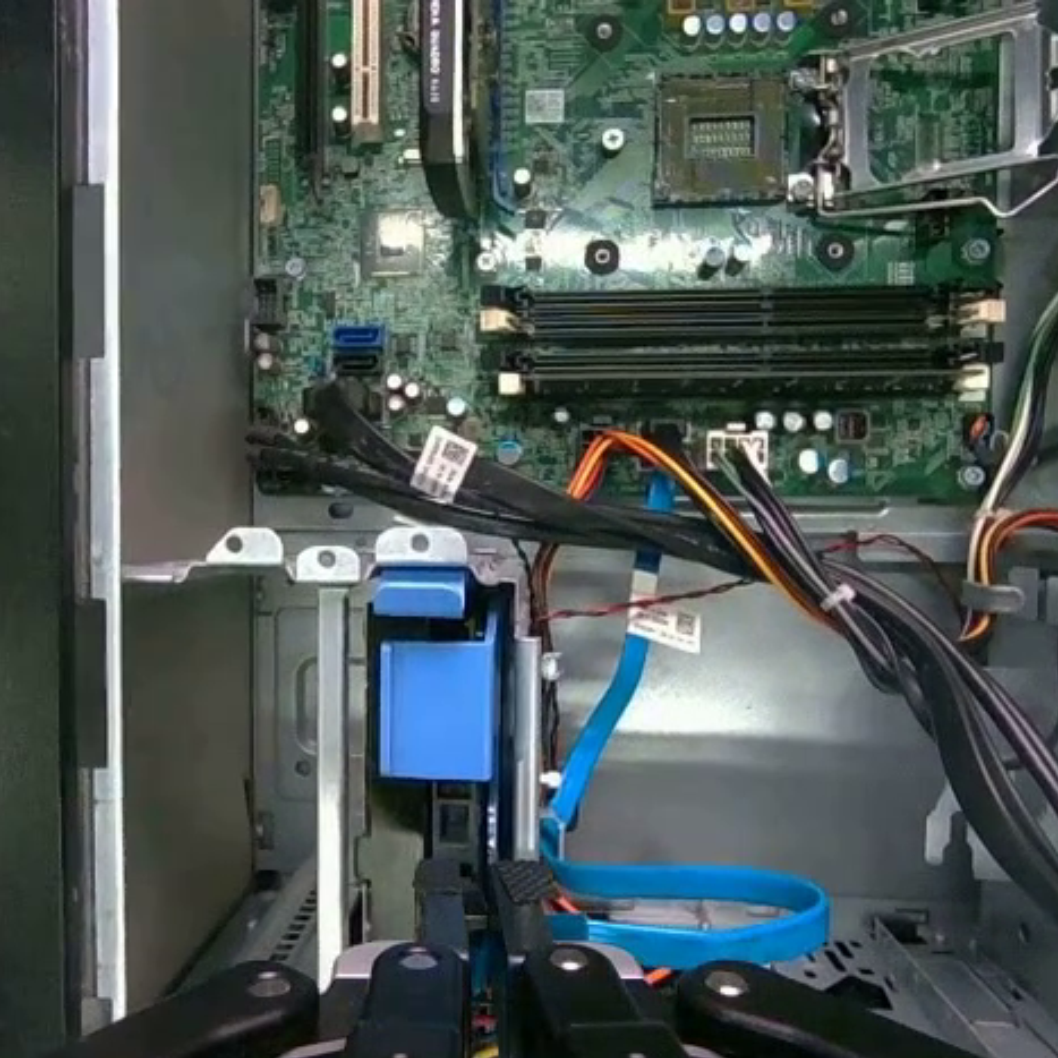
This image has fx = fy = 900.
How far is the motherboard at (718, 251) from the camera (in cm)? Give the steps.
Real size ≈ 24.7 cm
Edge pixels: (257, 251), (997, 251)
Apparent size = 997 − 257 = 740 px
Distance from the camera = focal length × real size / apparent size = 900 × 24.7 / 740 = 30.0 cm
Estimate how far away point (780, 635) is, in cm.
31.9
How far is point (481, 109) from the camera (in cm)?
25.3
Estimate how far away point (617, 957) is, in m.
0.122
